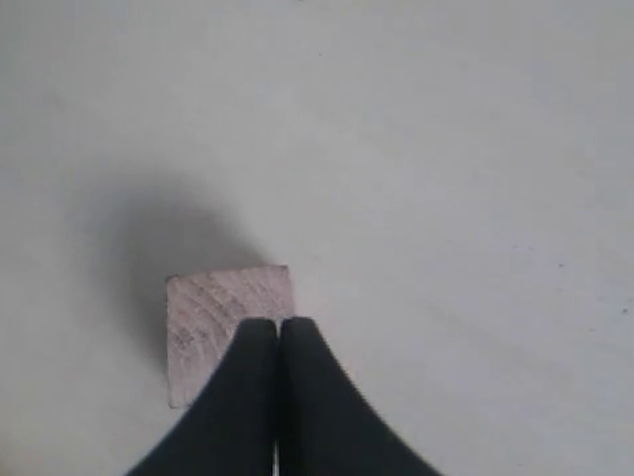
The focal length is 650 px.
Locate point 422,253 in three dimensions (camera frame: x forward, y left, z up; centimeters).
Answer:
(23.6, -3.7, -0.5)

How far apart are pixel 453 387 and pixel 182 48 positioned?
0.161m

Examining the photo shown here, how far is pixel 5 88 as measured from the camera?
25.1 centimetres

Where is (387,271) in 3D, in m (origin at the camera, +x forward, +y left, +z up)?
(0.234, -0.025, -0.012)

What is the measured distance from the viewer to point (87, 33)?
0.256 metres

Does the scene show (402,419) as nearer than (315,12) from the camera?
Yes

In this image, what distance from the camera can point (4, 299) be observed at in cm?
23.2

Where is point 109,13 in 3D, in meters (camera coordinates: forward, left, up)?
(0.258, 0.085, 0.091)

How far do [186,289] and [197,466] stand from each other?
124mm

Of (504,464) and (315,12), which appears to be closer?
(504,464)

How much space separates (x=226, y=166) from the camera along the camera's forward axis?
0.797ft

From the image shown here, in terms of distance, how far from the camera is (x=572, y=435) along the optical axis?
0.223 metres

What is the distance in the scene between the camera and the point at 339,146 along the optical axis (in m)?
0.245

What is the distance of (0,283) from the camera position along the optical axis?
0.767ft

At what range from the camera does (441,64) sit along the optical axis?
0.828ft

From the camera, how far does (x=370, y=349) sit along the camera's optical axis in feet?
0.750

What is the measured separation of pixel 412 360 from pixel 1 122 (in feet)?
0.584

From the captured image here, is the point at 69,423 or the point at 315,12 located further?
the point at 315,12

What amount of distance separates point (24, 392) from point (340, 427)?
0.178 metres

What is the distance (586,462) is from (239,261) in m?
0.129

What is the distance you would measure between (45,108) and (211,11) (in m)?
0.076
